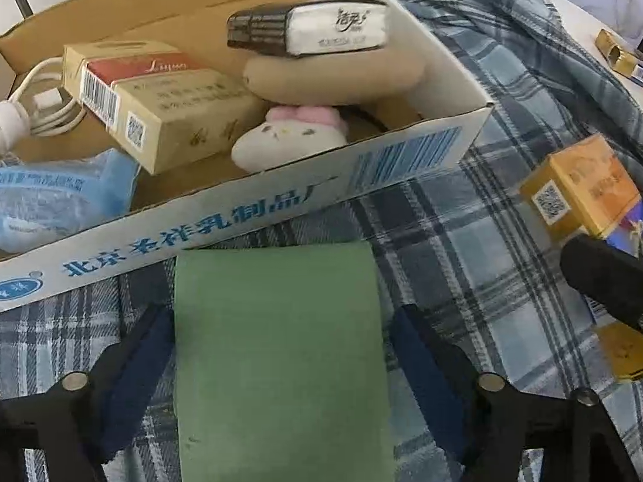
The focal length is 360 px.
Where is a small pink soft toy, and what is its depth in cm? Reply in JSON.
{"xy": [291, 133], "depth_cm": 12.8}
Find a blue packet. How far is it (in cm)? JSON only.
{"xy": [30, 205], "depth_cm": 11.2}
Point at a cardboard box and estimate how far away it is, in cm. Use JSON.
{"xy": [171, 112], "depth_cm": 11.6}
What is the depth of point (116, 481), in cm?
8.7
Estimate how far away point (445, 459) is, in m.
0.095
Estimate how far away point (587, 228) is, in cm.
8.5
